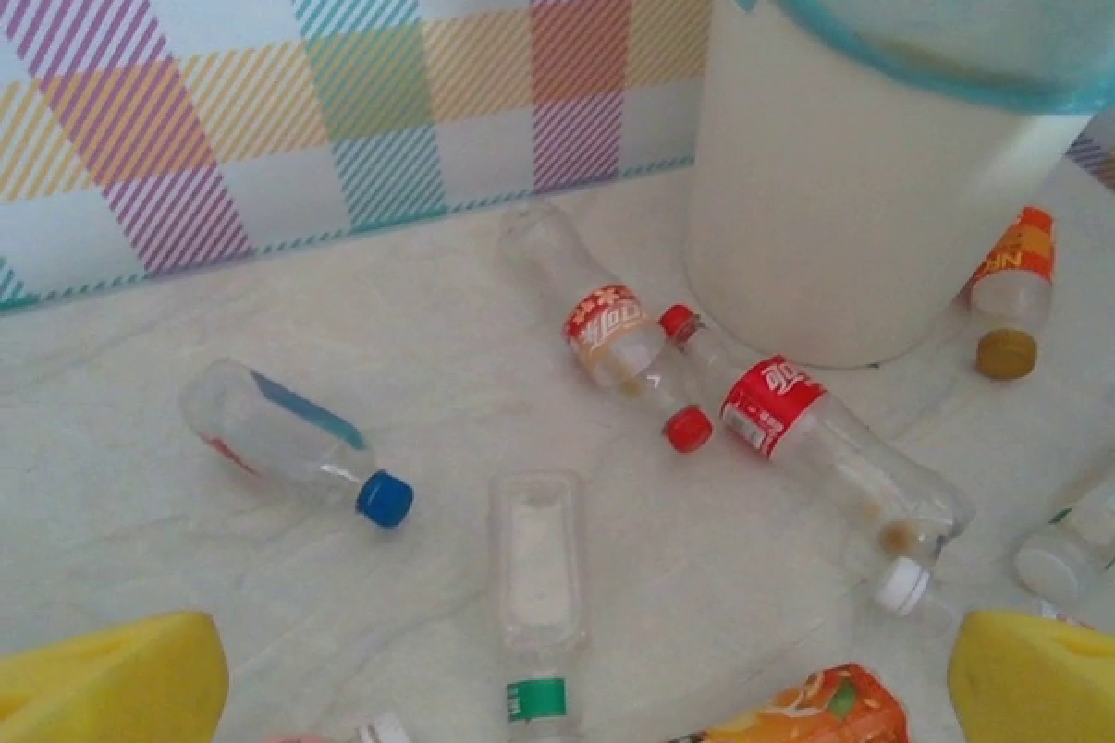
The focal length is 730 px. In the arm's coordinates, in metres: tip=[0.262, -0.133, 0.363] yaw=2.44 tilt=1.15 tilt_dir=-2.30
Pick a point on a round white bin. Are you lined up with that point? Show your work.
Round white bin: at (834, 191)
Spot straight below the gripper: below the image
Gap right in the image: about 0.163 m
Gap up in the image: about 0.330 m
Image right, in the arm's axes = (cos(yaw), sin(yaw)) = (cos(2.44), sin(2.44)) = (-0.764, 0.645)
Image up, in the arm's axes = (-sin(yaw), cos(yaw)) = (-0.645, -0.764)
Move = gap right * image right + gap up * image up = 0.163 * (-0.764, 0.645) + 0.330 * (-0.645, -0.764) = (-0.337, -0.147) m
Target = tip + move = (0.262, -0.133) + (-0.337, -0.147) = (-0.075, -0.280) m
Length of the move = sqrt((-0.337)^2 + (-0.147)^2) = 0.368 m
Lined up (within 0.02 m)? 0.368 >= 0.02, so no
